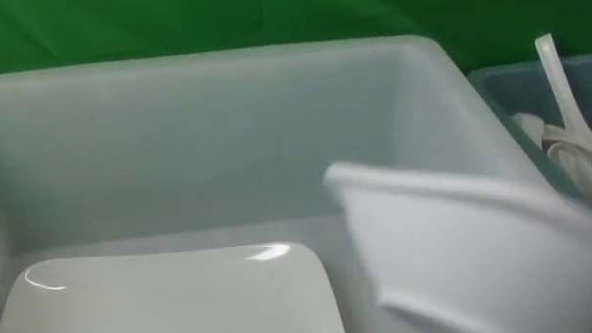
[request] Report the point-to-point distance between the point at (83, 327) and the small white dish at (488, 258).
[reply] 448 millimetres.
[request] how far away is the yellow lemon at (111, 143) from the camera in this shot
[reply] I don't see any yellow lemon in this image.
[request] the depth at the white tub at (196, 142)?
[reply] 725 millimetres.
